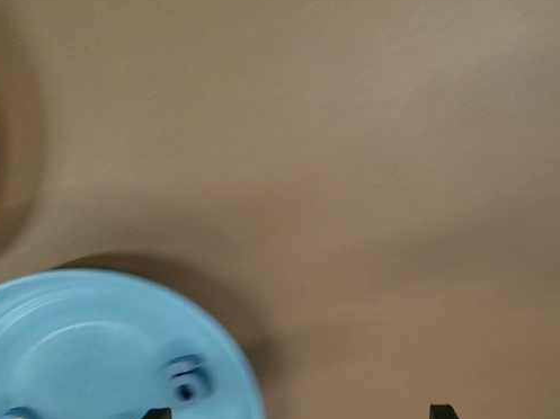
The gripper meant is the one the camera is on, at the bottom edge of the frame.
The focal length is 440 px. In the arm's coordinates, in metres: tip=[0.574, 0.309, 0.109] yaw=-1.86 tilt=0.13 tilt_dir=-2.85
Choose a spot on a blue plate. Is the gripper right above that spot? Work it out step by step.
Blue plate: at (76, 351)
Spot straight below the gripper: (298, 309)
Gap right in the image ≈ -0.137 m
Gap up in the image ≈ -0.020 m
Image right, in the arm's axes = (cos(yaw), sin(yaw)) = (cos(-1.86), sin(-1.86)) = (-0.285, -0.958)
Image up, in the arm's axes = (-sin(yaw), cos(yaw)) = (0.958, -0.285)
Move = gap right × image right + gap up × image up = -0.137 × (-0.285, -0.958) + (-0.020) × (0.958, -0.285) = (0.020, 0.137) m
Target = tip + move = (0.574, 0.309) + (0.020, 0.137) = (0.594, 0.446) m
Length of the move = √(0.020² + 0.137²) = 0.138 m
Lined up (within 0.02 m)? 0.138 ≥ 0.02, so no
